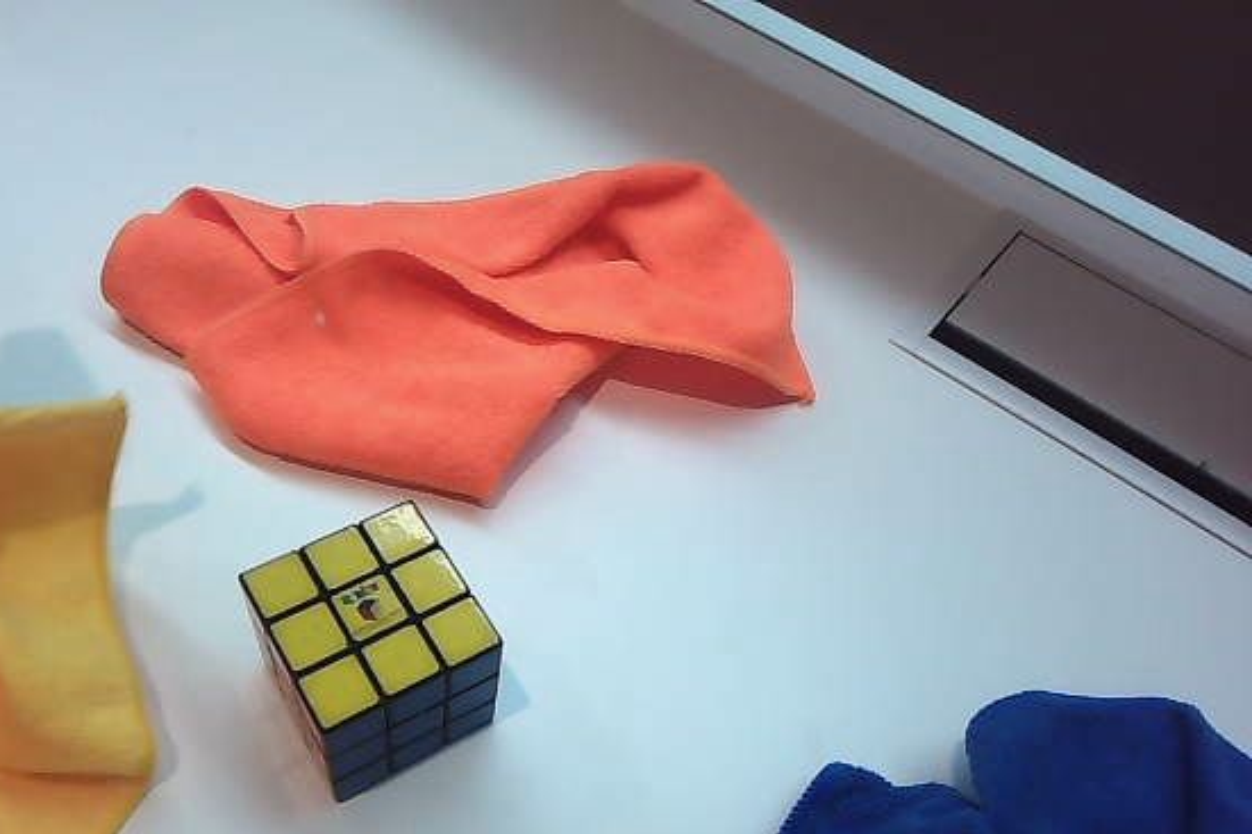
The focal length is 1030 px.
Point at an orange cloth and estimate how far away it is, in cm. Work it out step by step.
Pixel: (391, 339)
Opposite edges: (179, 353), (789, 319)
Apparent span = √((789 − 179)² + (353 − 319)²) = 611 px
True span ≈ 23.9 cm
Distance = focal length × true span ÷ apparent span = 1030 × 23.9 ÷ 611 = 40.3 cm
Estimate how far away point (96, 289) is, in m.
0.43
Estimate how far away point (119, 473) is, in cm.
38.3
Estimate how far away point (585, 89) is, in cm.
53.0
